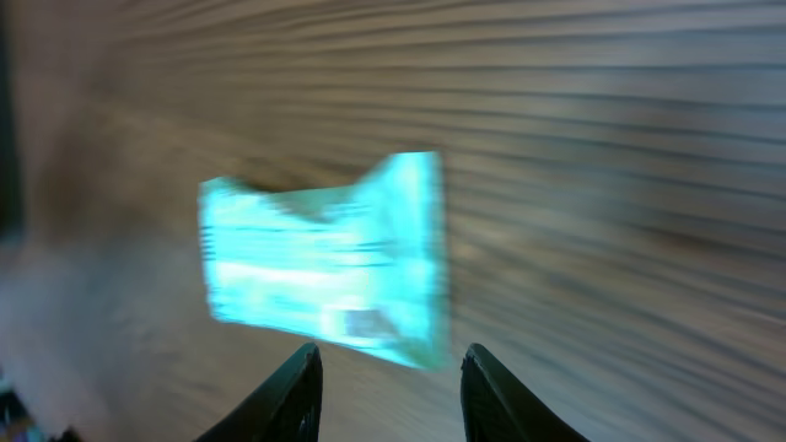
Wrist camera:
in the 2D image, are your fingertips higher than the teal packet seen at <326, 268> no
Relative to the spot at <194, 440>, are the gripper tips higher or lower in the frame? higher
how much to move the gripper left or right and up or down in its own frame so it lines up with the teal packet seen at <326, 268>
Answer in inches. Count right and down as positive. (-1.1, 0.9)
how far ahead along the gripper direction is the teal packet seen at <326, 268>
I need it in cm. 8.3
